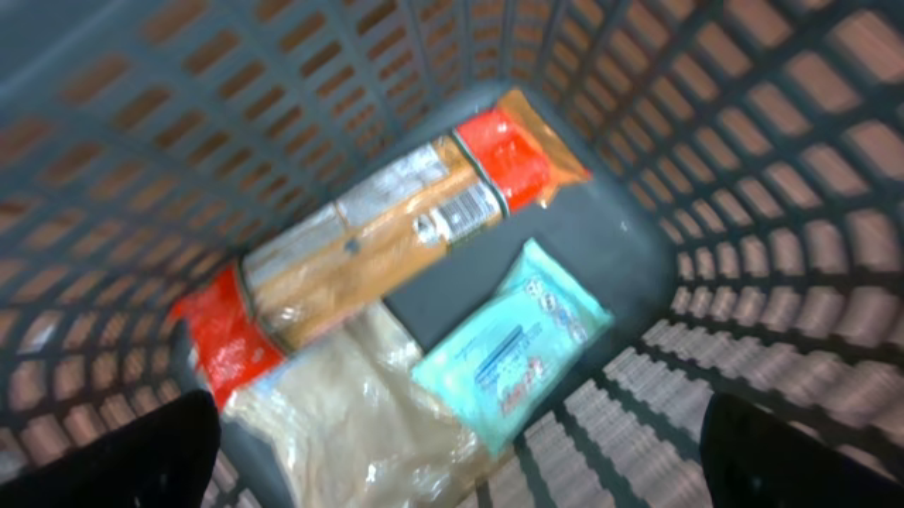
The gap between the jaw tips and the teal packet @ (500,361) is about 245 mm.
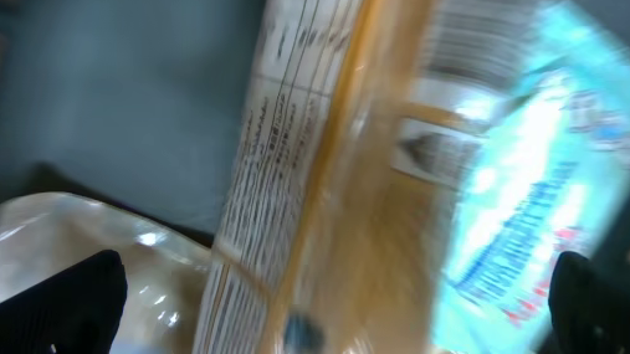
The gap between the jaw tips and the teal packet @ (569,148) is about 111 mm.
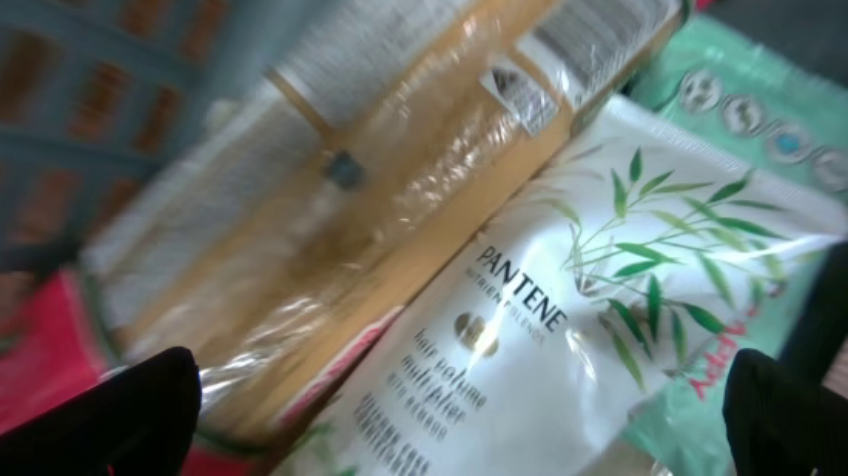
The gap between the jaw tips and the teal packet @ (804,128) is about 137 mm.
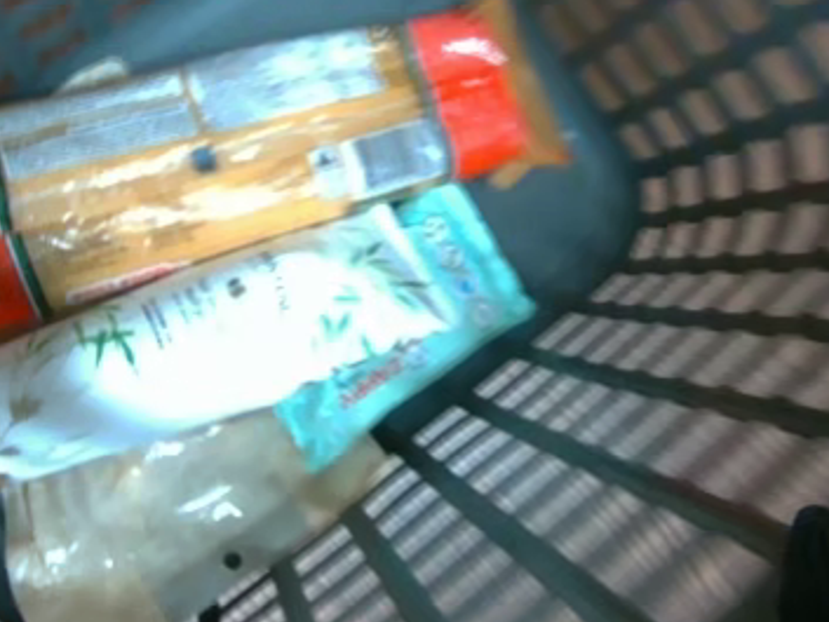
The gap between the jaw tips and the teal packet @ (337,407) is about 244 mm.
